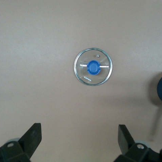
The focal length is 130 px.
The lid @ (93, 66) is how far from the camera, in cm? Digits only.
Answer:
54.3
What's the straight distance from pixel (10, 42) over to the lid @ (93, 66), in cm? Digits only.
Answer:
38.5
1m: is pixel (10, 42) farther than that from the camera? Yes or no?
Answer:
no
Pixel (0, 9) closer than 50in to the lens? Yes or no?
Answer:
yes
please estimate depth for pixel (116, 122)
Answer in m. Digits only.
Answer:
0.628
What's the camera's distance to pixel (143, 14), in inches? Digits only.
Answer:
22.3
